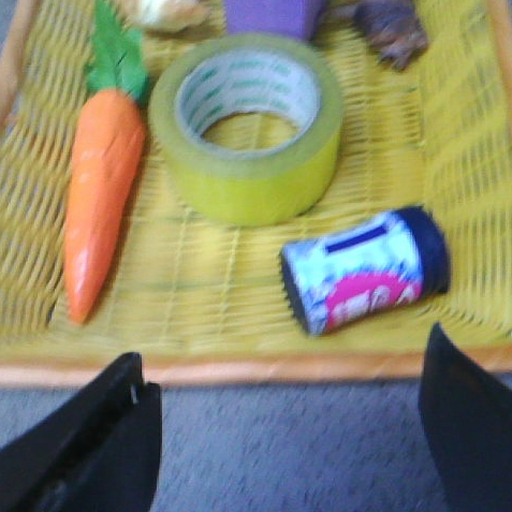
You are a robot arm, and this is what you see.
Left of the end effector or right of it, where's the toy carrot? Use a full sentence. With the gripper as reference, the toy carrot sits to the left.
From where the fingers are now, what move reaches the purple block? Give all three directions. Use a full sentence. Reaching the purple block means the fingers travel 0.006 meters to the right, 0.086 meters up and 0.281 meters forward.
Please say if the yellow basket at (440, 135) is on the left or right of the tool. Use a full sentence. From the hand's current position, the yellow basket is to the right.
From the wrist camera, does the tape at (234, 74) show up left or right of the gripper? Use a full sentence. To center on the tape at (234, 74), the arm must translate left.
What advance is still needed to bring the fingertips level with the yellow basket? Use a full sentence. To be level with the yellow basket, the gripper must still advance 0.237 meters.
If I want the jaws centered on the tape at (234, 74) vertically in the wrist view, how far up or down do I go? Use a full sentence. The TCP, moving up or down in the tool frame to center on the tape at (234, 74), needs to go 0.052 meters up.
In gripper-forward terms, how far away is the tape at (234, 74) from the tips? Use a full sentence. The tape at (234, 74) lies ahead of the gripper tips, along the gripper axis, by 0.254 meters.
